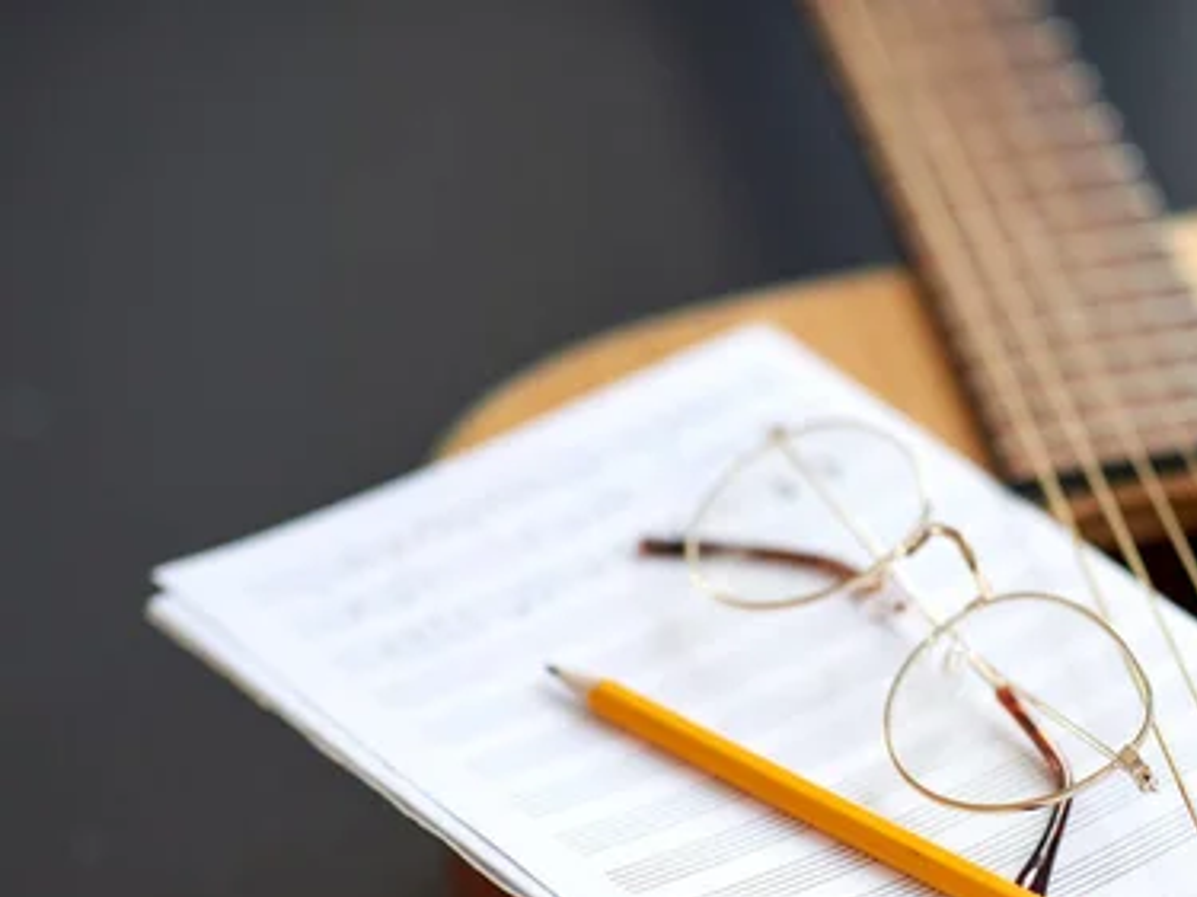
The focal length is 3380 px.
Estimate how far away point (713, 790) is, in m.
0.78
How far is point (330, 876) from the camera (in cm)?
107.4
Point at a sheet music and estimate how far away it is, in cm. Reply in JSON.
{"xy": [796, 684], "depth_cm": 80.6}
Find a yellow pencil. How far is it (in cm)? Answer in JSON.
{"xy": [888, 841], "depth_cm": 75.3}
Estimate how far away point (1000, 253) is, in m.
0.95
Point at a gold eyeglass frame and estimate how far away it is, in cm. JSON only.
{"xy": [940, 627], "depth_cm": 80.4}
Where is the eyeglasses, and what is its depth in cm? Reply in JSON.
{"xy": [968, 662], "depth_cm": 80.7}
